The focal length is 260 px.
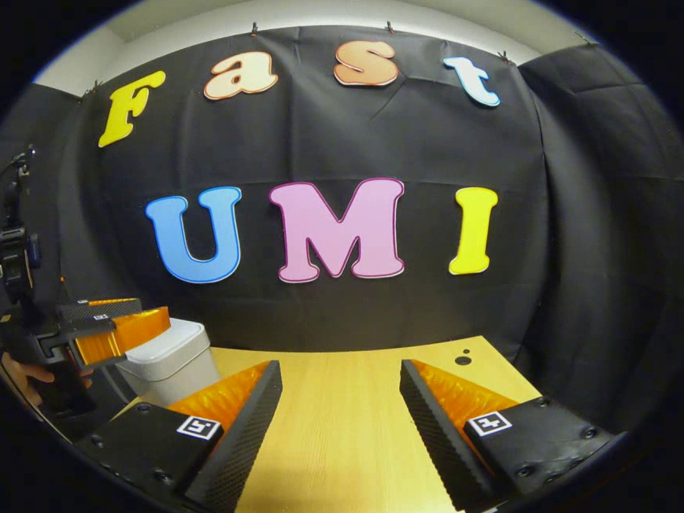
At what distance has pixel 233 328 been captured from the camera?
74.7 cm

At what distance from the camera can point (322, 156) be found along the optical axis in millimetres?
633

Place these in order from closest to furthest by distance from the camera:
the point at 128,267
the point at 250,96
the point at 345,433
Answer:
the point at 345,433
the point at 250,96
the point at 128,267

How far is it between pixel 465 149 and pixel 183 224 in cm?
89.2

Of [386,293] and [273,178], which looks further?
[386,293]

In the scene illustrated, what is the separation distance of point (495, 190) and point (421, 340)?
60.1cm

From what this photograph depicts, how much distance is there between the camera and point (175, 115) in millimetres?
565

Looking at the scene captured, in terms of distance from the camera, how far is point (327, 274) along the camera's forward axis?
70.2cm

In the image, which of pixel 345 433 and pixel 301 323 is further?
pixel 301 323

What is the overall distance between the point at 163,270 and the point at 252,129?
0.58 metres

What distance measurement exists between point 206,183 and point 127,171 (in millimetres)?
358

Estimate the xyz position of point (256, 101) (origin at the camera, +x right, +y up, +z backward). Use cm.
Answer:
(-25.0, 53.6, -58.8)

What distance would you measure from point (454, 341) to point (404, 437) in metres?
0.47

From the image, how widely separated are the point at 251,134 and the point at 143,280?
66.3 cm

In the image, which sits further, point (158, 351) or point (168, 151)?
point (168, 151)

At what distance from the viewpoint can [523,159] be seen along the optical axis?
62.2cm

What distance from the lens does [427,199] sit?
2.163 ft

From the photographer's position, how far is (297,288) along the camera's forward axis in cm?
71.2

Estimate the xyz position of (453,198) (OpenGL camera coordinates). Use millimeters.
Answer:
(325, 189, -659)

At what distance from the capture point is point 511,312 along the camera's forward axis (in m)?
0.74

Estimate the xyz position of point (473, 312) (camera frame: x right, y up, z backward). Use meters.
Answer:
(0.447, -0.213, -0.747)

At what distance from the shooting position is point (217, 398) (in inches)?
3.53

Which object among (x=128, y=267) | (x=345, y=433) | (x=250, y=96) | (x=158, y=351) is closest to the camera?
(x=158, y=351)
